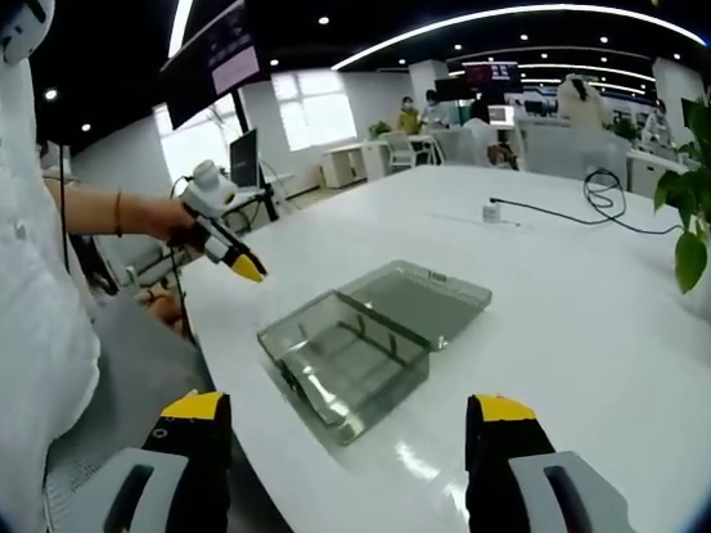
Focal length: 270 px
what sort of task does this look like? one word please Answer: manipulation
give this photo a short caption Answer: gripper over a white table in an office
How far off is the box at (343,362) from whoever took this picture? Measure in cm. No need to be exact. Answer in JSON. Answer: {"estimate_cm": 29}
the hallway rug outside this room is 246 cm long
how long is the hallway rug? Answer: 246 cm
the spot at pixel (265,443) further from lens than the spot at pixel (223,144)
Answer in JSON. Answer: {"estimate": false}
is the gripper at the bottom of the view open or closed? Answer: it's open, with its two fingers spread wide apart.
